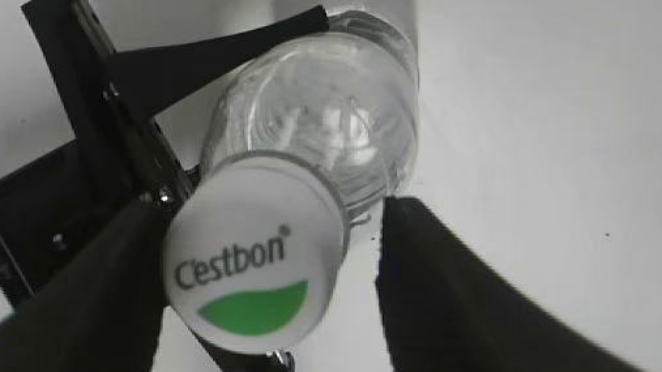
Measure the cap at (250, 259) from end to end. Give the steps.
Physical size ≈ 3.8 cm
Edges: (219, 346), (289, 155)
Apparent size = √((289 − 219)² + (346 − 155)²) = 203 px
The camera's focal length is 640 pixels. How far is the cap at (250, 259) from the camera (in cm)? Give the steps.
Distance = focal length × physical size / apparent size = 640 × 3.8 / 203 = 12.0 cm
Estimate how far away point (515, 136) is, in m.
0.269
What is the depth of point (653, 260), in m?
0.272
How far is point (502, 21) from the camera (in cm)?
25.6
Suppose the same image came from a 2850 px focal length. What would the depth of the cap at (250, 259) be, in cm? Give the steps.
Distance = focal length × physical size / apparent size = 2850 × 3.8 / 203 = 53.3 cm
